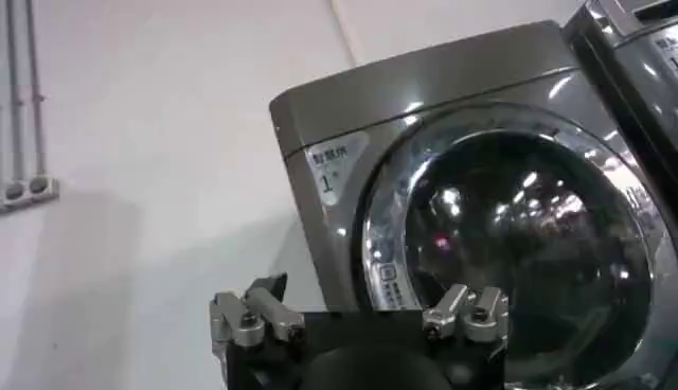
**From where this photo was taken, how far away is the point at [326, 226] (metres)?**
Maybe 0.635 metres.

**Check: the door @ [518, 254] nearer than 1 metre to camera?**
Yes.

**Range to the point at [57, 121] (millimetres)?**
I'd say 1506 millimetres.

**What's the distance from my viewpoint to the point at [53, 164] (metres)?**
Roughly 1.457 metres from the viewpoint.

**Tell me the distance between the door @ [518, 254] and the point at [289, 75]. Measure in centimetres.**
Straight line: 129.7 centimetres.

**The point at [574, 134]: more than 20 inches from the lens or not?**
Yes.

